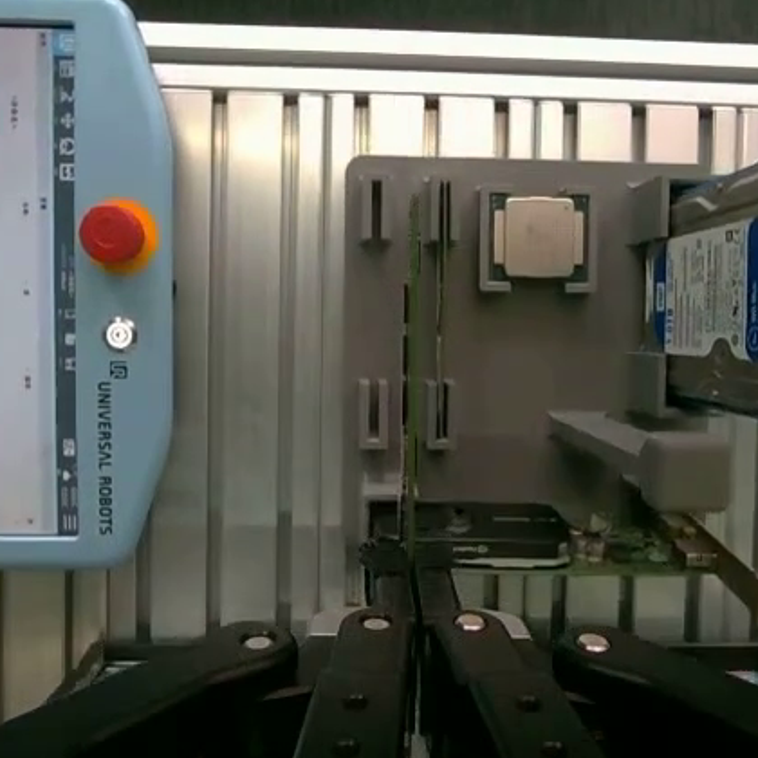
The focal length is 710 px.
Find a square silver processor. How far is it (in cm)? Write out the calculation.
Position in the image: (536, 242)
Endpoints: (493, 237), (583, 237)
Span in the image = 583 - 493 = 90 px
Physical span ≈ 4.9 cm
Depth = focal length * physical span / span in the image = 710 * 4.9 / 90 = 38.7 cm
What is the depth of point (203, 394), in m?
0.40
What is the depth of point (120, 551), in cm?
36.9
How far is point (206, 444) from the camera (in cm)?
40.1
